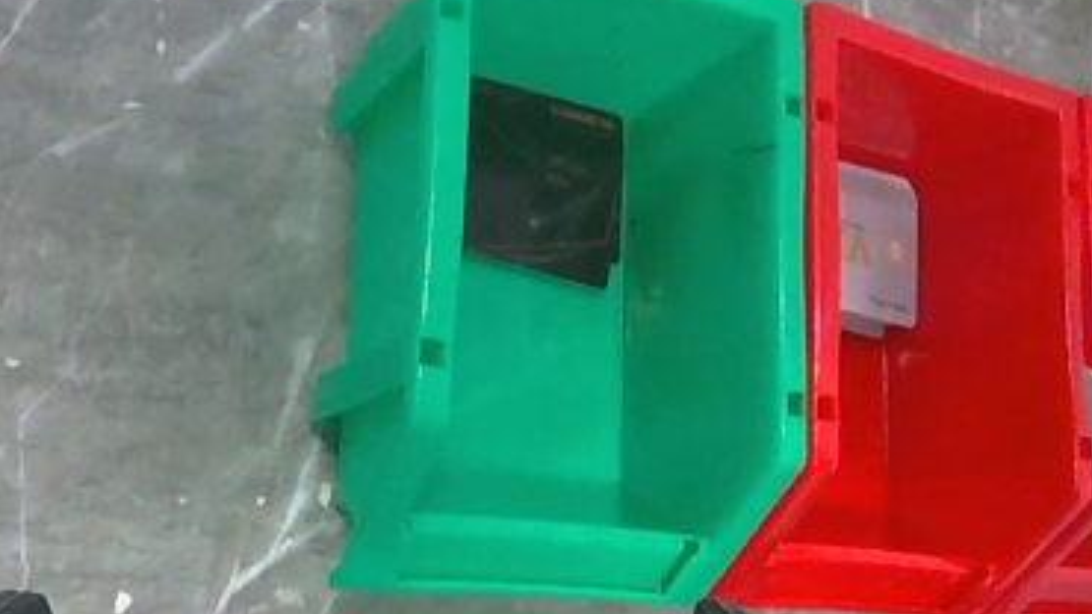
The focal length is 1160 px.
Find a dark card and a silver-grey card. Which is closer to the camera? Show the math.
Dark card: at (541, 181), depth ≈ 38.0 cm
Silver-grey card: at (880, 249), depth ≈ 42.3 cm
Compare the depths: 38.0 < 42.3
Closer: dark card
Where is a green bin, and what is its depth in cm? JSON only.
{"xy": [520, 559], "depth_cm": 32.7}
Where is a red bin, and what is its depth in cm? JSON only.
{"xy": [919, 447], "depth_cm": 42.7}
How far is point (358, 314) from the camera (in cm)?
35.2
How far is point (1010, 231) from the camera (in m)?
0.401
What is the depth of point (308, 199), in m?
0.354
